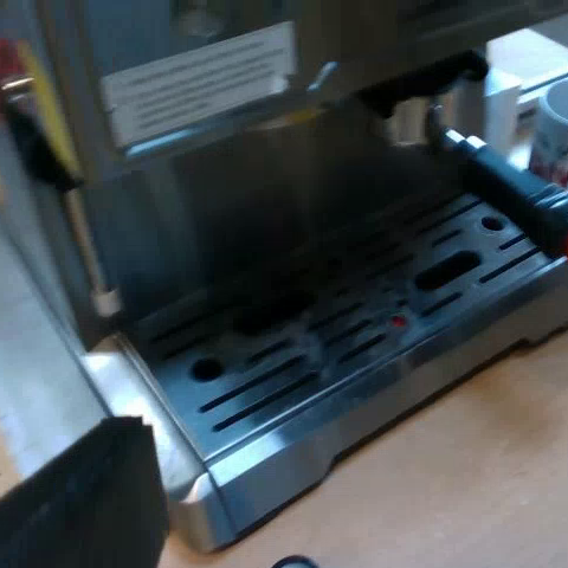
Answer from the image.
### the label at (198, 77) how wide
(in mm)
24 millimeters

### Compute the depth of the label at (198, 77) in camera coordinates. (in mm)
243 millimeters

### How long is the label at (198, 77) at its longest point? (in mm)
70 millimeters

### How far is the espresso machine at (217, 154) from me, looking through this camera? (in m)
0.403 meters

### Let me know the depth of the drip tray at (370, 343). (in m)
0.424 meters

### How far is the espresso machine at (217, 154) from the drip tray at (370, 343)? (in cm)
14.0 centimeters

